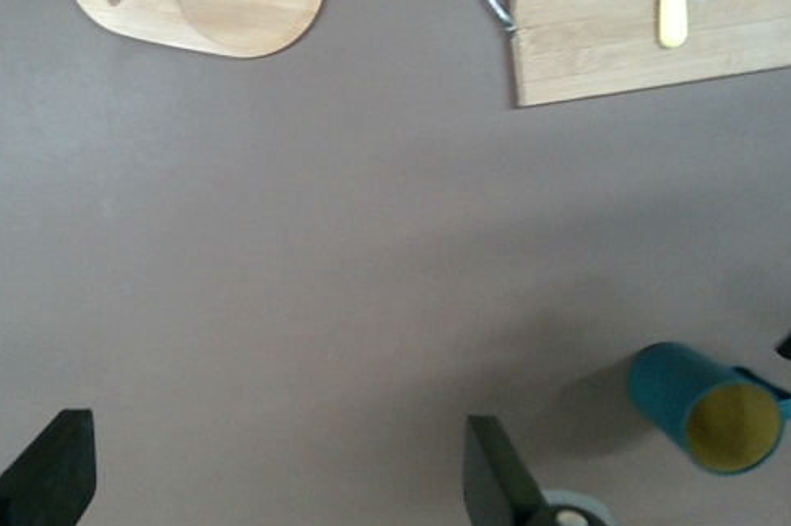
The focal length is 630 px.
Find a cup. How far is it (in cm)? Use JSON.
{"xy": [743, 416], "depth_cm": 53.4}
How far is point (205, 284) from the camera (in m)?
0.570
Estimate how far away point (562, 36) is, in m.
0.531
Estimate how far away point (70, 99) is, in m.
0.546
